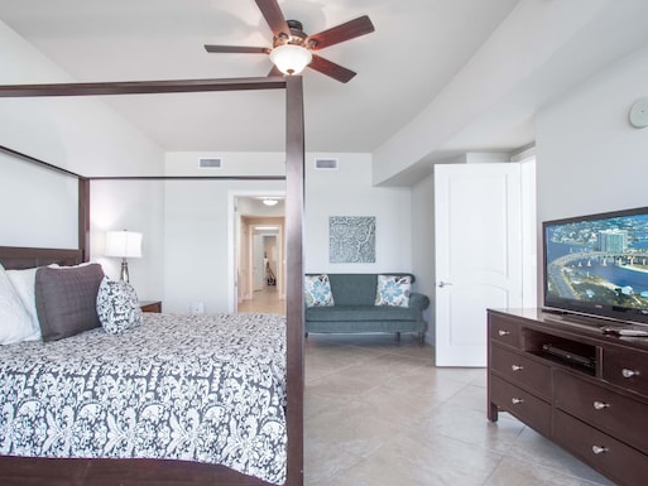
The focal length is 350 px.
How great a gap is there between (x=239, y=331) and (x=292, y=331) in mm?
918

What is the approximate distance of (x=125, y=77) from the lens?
117 inches

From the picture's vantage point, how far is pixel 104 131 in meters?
3.38

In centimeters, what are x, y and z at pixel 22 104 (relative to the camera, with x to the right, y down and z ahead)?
(-213, -97, 236)

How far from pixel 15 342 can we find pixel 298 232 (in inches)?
64.5

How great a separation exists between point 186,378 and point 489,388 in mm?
2096

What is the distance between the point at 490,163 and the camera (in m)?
3.78

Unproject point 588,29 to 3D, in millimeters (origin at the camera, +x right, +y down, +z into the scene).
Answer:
(1288, -1046, 1868)

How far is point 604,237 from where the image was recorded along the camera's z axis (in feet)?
6.62

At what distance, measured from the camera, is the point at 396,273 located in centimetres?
530

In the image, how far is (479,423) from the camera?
2449 millimetres

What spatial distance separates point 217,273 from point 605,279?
4326 mm

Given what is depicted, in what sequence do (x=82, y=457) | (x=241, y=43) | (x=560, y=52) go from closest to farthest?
1. (x=82, y=457)
2. (x=560, y=52)
3. (x=241, y=43)

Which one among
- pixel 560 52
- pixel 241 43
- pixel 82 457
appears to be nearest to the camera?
pixel 82 457

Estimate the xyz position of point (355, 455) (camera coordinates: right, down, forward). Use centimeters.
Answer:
(17, 120, 199)

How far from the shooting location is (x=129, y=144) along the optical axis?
392cm

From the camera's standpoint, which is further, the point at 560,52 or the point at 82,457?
the point at 560,52

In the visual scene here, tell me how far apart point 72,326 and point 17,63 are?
1892 millimetres

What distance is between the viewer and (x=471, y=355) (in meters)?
3.70

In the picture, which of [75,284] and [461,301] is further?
[461,301]

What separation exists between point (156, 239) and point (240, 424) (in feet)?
13.0

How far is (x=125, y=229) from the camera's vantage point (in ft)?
12.6

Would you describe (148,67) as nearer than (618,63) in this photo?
No
